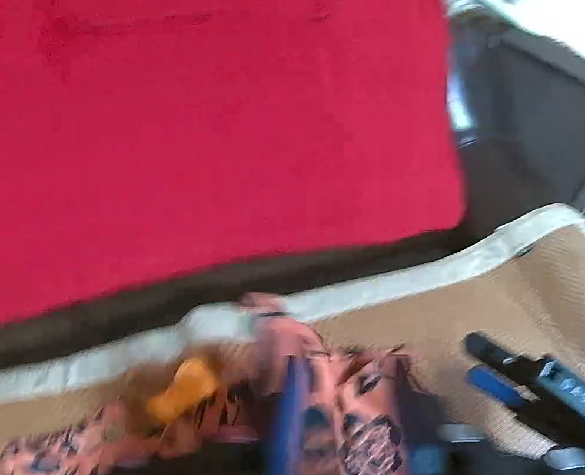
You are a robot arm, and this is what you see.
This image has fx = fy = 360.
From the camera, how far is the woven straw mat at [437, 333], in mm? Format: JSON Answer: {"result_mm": 495}
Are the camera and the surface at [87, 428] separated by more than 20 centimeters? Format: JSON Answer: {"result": true}
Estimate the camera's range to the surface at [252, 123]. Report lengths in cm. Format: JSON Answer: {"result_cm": 48.6}
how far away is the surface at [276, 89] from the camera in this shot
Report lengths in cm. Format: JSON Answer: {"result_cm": 48.6}
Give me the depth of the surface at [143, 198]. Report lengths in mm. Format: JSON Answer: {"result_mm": 448}
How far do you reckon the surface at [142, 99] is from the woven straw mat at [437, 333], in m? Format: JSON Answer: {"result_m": 0.526}
